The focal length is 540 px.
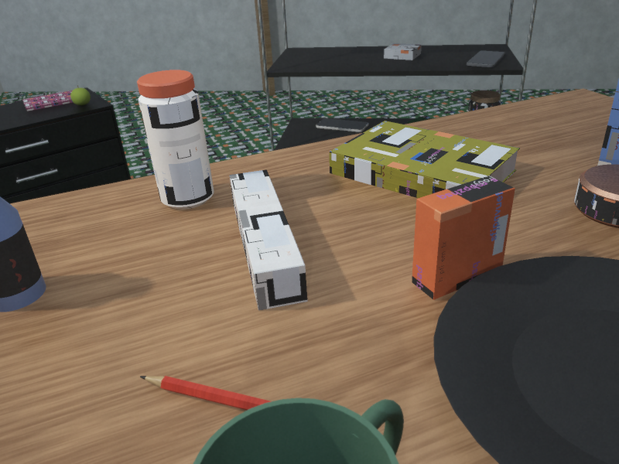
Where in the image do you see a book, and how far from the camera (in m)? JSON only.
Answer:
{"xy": [419, 159], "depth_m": 0.624}

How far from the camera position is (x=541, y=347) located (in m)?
0.39

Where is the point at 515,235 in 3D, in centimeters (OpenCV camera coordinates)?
(20.3, 0.3, 52.8)

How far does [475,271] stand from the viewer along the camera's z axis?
0.46 m

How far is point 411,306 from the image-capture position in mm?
443

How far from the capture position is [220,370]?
39.2 centimetres

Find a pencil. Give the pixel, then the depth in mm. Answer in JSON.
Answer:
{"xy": [205, 392], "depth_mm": 363}

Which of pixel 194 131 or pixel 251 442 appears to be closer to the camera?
pixel 251 442

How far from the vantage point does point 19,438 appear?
34.9 cm

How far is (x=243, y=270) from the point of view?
500 millimetres

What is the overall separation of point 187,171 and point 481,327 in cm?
34.7

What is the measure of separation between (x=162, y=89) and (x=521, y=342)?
0.40 meters

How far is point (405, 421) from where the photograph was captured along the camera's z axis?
1.133 feet

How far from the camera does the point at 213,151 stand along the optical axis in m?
2.84

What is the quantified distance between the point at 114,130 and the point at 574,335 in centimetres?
178.8

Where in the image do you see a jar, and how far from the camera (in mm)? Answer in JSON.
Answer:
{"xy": [176, 138], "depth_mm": 562}

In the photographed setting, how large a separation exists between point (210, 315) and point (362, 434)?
8.89 inches

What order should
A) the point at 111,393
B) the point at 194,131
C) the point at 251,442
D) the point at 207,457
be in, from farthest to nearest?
1. the point at 194,131
2. the point at 111,393
3. the point at 251,442
4. the point at 207,457

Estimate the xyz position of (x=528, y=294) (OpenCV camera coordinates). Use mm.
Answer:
(177, 50, 432)

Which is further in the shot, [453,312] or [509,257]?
[509,257]

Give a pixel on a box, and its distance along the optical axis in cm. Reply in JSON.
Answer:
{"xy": [460, 234], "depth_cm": 42.7}
